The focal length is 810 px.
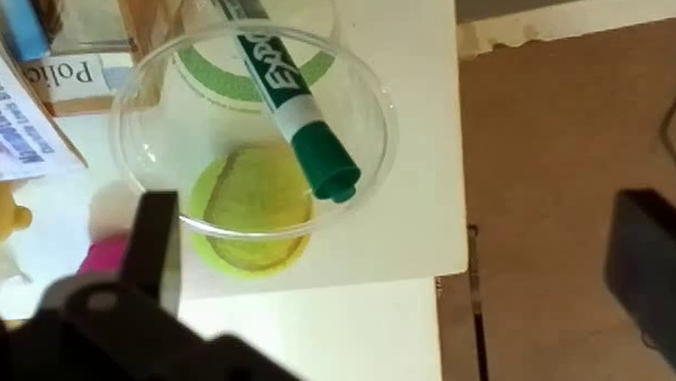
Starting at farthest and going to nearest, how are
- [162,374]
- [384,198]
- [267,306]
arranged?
[267,306] → [384,198] → [162,374]

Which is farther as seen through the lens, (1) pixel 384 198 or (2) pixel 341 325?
(2) pixel 341 325

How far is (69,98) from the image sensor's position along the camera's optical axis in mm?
312

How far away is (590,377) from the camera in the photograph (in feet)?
8.09

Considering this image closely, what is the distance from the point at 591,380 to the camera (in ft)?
8.13

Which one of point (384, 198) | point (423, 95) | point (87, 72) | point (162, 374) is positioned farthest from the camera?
point (384, 198)

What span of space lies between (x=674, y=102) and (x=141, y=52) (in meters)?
1.58

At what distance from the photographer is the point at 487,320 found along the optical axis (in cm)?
224.9

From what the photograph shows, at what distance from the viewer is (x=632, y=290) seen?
160 mm

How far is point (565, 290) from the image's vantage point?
7.014 ft

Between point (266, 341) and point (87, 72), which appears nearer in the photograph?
point (87, 72)

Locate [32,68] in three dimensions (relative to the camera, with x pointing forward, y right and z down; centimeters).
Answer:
(30.0, -11.9, -4.7)

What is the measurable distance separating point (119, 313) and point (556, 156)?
5.752 ft

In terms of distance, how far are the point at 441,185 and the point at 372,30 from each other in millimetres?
104

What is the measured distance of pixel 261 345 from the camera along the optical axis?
0.91 metres

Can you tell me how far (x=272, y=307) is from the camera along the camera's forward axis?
85.9cm

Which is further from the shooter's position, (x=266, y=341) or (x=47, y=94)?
(x=266, y=341)

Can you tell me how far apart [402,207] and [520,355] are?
2037 mm

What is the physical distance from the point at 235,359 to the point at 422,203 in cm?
33.9

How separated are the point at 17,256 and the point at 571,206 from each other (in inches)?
63.62

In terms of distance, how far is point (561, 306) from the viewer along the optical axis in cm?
218.9

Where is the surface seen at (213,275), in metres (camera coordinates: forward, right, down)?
(0.474, -0.073, 0.050)

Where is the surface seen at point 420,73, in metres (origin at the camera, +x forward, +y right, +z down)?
(0.370, 0.037, -0.054)
